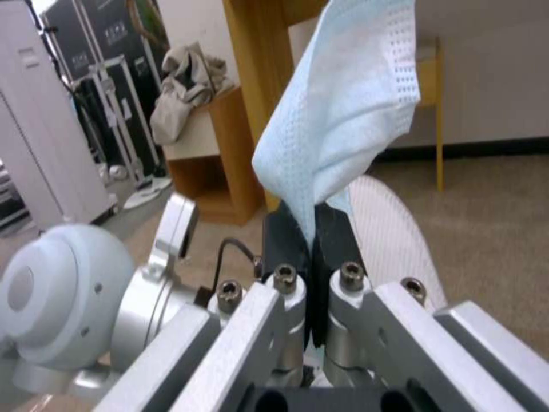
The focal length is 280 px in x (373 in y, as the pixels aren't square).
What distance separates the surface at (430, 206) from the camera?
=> approximately 102.6 centimetres
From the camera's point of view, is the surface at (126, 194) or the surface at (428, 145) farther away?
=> the surface at (126, 194)
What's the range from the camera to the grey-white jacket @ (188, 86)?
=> approximately 115.8 centimetres
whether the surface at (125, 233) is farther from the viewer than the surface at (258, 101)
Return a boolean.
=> true
